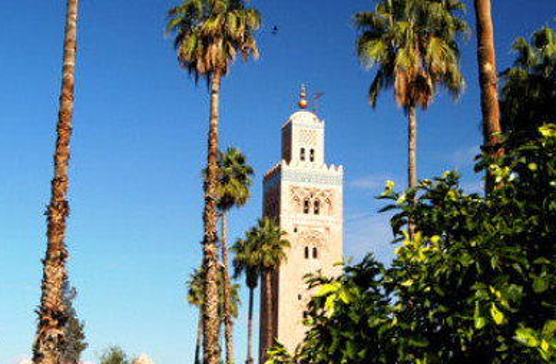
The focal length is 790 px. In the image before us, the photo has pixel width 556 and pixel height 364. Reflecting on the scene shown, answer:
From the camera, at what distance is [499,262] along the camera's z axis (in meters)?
4.88

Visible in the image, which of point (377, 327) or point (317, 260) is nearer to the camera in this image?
point (377, 327)

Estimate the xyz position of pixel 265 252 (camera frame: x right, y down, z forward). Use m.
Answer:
(-0.87, 5.07, 57.13)

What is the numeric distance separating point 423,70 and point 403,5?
2457 mm

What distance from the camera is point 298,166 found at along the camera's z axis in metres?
79.5

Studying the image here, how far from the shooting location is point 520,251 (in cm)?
492

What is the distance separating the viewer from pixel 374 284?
5507mm

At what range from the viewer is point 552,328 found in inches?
182

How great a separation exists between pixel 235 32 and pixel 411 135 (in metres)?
7.49

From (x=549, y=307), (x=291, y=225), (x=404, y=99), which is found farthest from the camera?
(x=291, y=225)

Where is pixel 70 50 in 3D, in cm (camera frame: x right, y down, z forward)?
(-534, -338, 2039)

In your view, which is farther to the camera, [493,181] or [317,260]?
[317,260]

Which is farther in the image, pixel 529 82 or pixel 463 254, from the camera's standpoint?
pixel 529 82

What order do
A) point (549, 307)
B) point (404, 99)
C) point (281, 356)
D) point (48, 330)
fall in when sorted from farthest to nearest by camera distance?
point (404, 99), point (48, 330), point (281, 356), point (549, 307)

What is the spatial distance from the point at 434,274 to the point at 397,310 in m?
0.41

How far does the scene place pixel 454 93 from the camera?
2905cm

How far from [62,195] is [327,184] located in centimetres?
6194

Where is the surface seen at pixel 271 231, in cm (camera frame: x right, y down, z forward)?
(-47, 359, 5799)

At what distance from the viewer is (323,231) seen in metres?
78.3

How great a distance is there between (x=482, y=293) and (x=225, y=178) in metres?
45.9

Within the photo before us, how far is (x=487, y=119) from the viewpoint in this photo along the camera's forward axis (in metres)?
10.6

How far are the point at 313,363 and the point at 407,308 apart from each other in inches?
33.0

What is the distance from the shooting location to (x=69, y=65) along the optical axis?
20079mm
